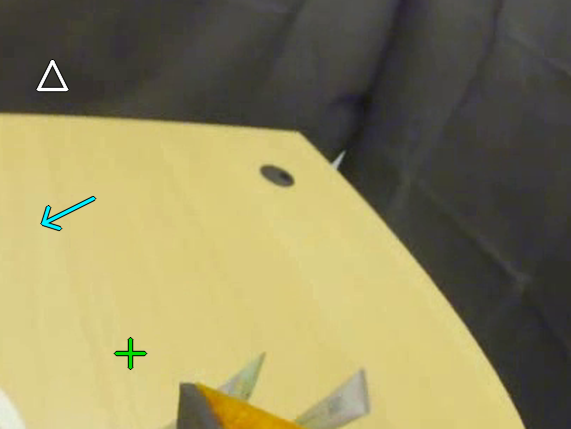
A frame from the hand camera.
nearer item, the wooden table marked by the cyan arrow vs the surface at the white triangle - the wooden table marked by the cyan arrow
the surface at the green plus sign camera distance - 35.8 centimeters
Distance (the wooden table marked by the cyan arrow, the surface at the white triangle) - 46.7 centimeters
